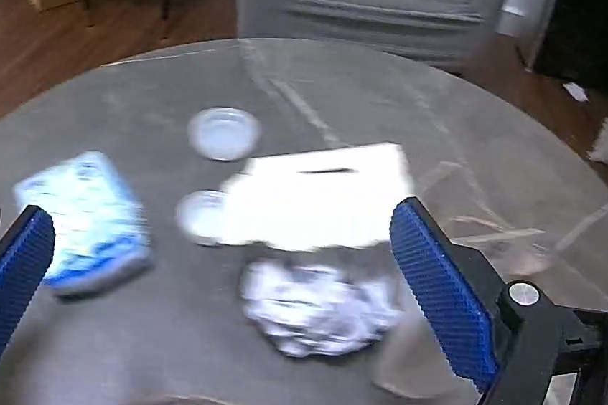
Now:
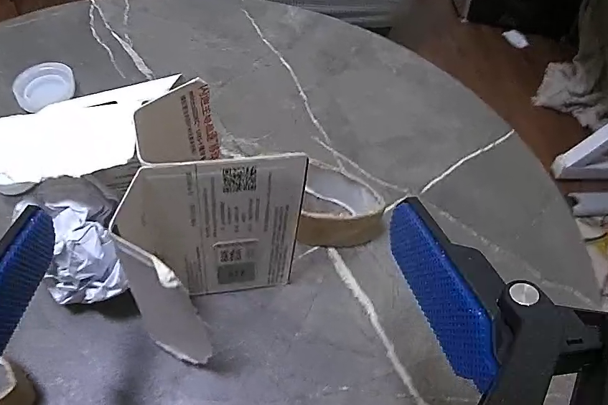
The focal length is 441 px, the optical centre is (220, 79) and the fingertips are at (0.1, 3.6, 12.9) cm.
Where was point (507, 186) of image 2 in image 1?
out of view
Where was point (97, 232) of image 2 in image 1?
[349, 295]
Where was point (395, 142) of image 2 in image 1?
[535, 206]
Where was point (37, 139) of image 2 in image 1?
[285, 206]
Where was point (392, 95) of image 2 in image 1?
[528, 162]
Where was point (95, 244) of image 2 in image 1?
[347, 306]
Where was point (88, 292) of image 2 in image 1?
[326, 344]
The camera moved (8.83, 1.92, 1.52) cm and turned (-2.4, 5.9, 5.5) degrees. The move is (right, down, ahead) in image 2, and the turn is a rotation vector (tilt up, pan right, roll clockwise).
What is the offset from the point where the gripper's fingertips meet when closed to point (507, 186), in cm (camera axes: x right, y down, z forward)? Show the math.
Match in image 1: out of view, so can't triangulate
Depth ≈ 19.6 cm
Right of the camera ≈ 15.5 cm
Down from the camera ≈ 5.8 cm
Offset = (right, down, depth) - fingertips = (15.5, 5.8, 19.6) - (0.1, 3.6, 12.9) = (15.4, 2.2, 6.7) cm
Is that point where the fingertips would close? no
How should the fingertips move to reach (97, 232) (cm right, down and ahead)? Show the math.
Match in image 1: (349, 295)
Lens distortion: too large to triangulate
Depth ≈ 14.8 cm
Right of the camera ≈ -4.4 cm
Down from the camera ≈ 5.5 cm
Offset = (right, down, depth) - fingertips = (-4.4, 5.5, 14.8) - (0.1, 3.6, 12.9) = (-4.5, 1.9, 1.9) cm
Is that point where the fingertips would close? no
